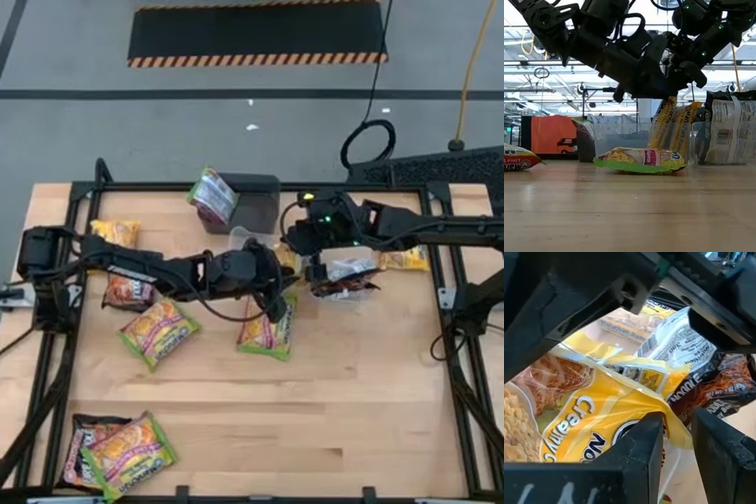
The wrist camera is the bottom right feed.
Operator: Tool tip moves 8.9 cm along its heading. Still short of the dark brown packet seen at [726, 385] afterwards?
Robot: no
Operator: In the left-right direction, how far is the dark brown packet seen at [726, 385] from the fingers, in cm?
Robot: right: 4 cm
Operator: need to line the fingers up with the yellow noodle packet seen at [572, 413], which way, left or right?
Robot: left
